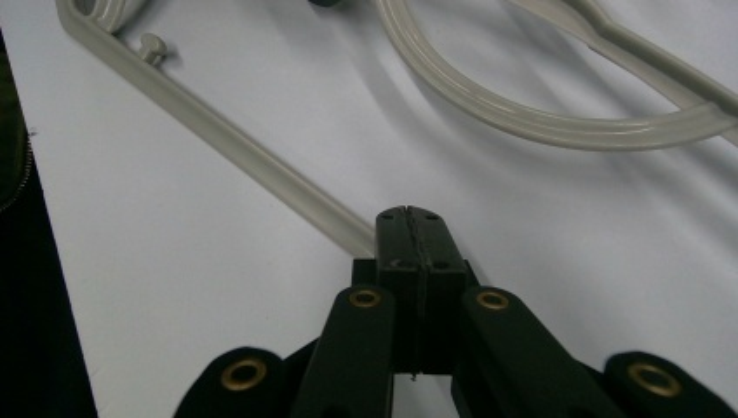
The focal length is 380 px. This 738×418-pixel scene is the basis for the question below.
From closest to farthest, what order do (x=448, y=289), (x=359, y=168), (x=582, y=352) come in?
1. (x=448, y=289)
2. (x=582, y=352)
3. (x=359, y=168)

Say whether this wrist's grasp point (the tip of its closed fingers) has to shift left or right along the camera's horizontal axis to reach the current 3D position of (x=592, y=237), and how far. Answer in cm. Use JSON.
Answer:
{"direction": "right", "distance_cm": 6.0}

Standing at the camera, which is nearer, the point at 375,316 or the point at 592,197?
the point at 375,316

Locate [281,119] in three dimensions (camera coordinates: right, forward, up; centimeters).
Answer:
(-3.3, 14.1, 3.3)

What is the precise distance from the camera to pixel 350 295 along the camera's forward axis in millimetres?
69

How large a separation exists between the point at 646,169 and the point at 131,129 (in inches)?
7.28

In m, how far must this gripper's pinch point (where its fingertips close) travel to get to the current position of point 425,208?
0.017

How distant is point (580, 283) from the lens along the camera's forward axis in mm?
112

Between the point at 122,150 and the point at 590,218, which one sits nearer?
the point at 590,218

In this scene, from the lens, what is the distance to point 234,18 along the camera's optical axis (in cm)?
16.1

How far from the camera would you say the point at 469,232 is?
120 mm

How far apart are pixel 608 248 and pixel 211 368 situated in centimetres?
11.4

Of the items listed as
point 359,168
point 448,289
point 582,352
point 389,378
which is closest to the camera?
point 389,378

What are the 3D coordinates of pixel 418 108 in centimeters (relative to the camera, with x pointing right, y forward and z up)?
(1.8, 13.8, 3.6)

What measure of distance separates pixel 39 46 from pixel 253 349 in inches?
7.49

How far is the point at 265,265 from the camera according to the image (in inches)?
4.79

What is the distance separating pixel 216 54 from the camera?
155mm

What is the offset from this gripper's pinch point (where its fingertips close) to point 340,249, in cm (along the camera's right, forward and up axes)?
(-1.8, 0.6, -0.6)

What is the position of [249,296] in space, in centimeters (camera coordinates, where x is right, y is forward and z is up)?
(-3.7, 11.9, -2.8)

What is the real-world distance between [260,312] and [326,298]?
0.069ft

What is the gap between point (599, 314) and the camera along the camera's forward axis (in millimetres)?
108

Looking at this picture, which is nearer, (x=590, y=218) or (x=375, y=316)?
(x=375, y=316)

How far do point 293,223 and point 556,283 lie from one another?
84mm

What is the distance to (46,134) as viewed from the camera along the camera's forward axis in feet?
0.486

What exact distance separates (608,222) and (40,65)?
0.229m

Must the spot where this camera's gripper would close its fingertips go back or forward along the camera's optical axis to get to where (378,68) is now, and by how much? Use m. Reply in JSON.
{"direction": "forward", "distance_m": 0.033}

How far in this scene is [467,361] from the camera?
66 millimetres
